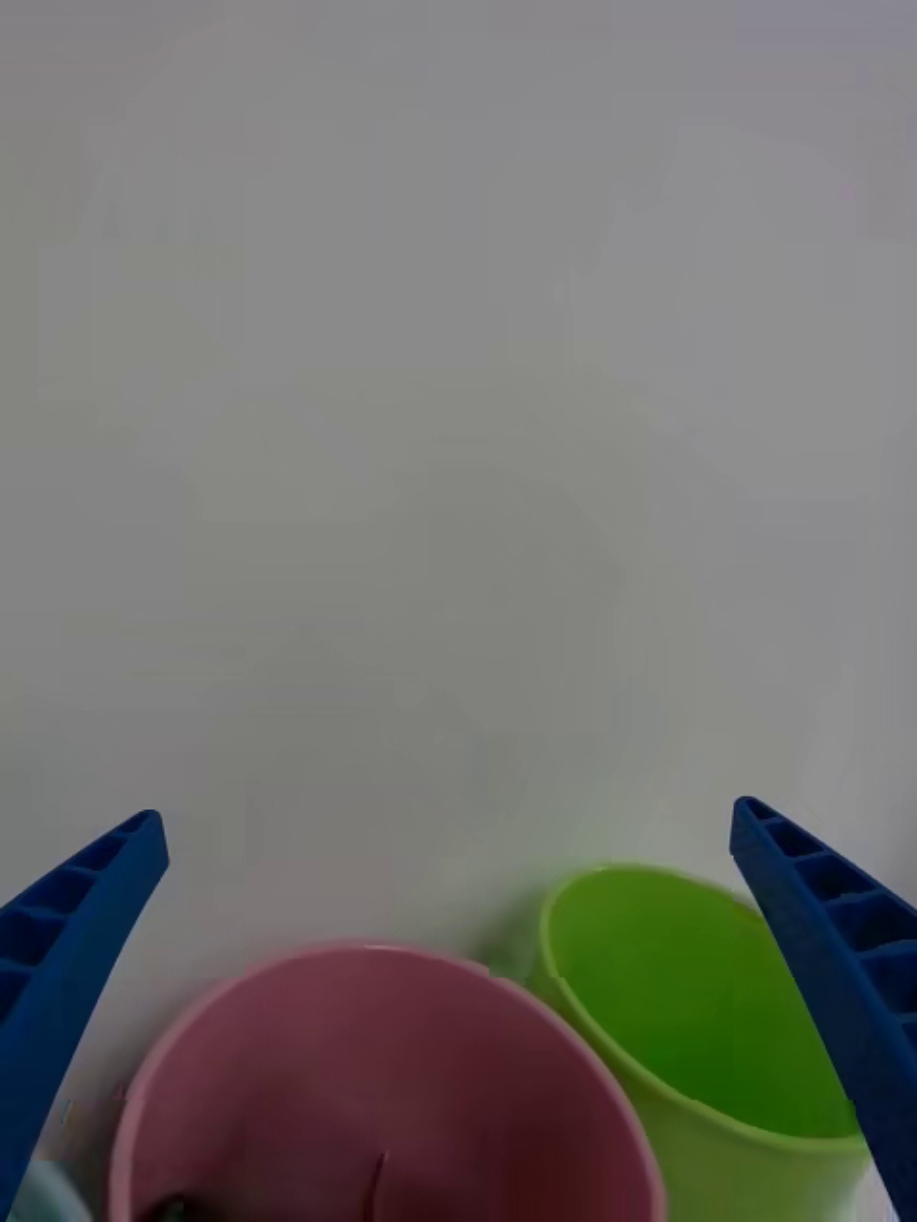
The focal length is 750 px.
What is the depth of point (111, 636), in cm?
21.9
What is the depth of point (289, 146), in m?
0.228
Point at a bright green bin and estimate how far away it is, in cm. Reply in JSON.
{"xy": [698, 1012], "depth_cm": 41.2}
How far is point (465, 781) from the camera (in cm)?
32.7
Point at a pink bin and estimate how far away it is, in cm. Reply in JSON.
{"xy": [383, 1089], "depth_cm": 31.1}
